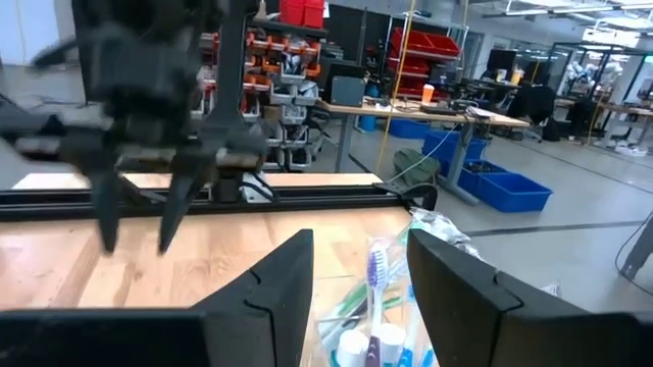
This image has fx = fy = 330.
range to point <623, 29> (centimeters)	469.5
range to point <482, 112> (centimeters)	275.5
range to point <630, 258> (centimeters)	217.6
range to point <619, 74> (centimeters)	480.5
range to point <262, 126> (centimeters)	213.3
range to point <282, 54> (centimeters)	199.4
